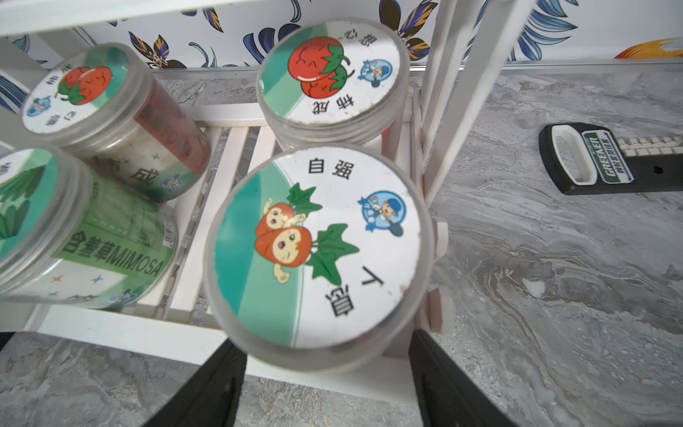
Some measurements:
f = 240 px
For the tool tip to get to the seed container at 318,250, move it 5 mm left, 37 mm up and 8 mm forward.
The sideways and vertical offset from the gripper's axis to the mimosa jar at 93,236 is 142 mm left and 11 mm up.
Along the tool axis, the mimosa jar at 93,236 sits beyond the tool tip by 56 mm.
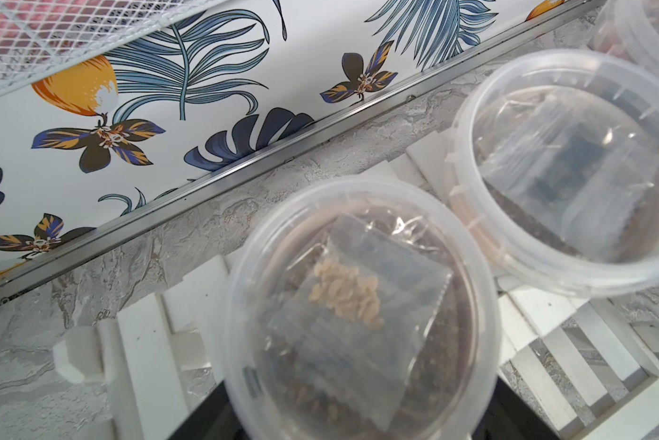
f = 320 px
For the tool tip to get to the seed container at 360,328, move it 0 mm left, 26 mm up and 4 mm back.
